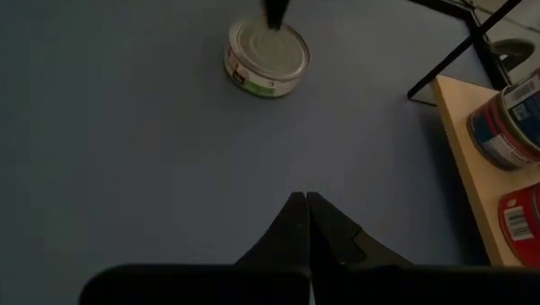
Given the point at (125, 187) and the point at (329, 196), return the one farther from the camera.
point at (329, 196)

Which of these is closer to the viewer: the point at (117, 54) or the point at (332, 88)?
point at (117, 54)

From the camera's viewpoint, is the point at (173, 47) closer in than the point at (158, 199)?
no

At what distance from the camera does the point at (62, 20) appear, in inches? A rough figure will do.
10

